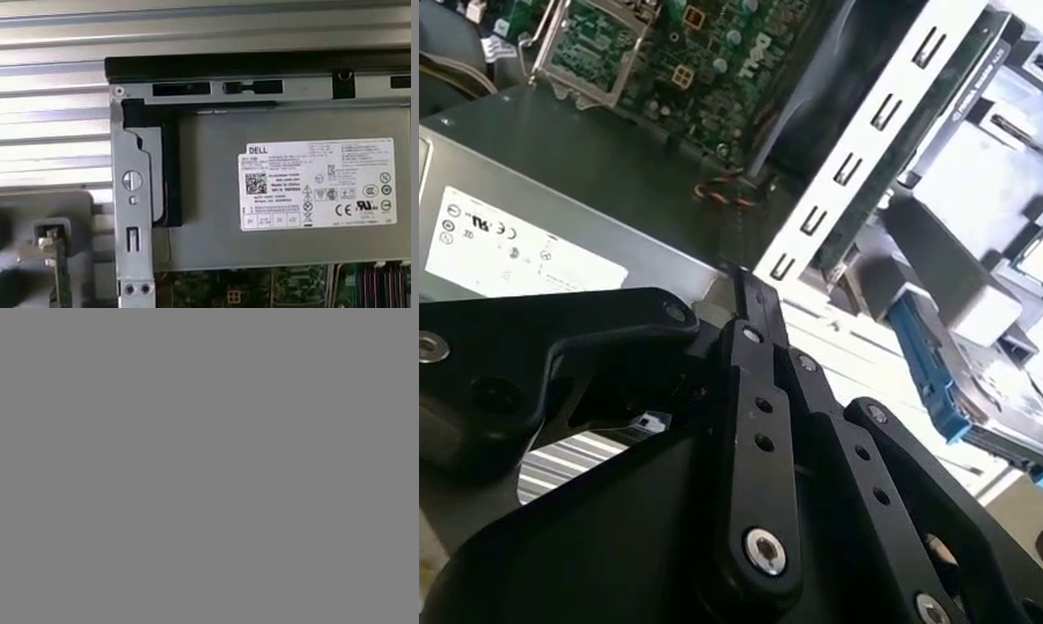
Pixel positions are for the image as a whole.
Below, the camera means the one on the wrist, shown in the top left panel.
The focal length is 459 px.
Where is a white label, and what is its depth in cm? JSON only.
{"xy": [316, 183], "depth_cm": 22.4}
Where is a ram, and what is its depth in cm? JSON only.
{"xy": [59, 306], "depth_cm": 29.7}
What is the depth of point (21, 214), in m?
0.373
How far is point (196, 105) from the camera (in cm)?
21.5
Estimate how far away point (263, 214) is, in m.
0.223
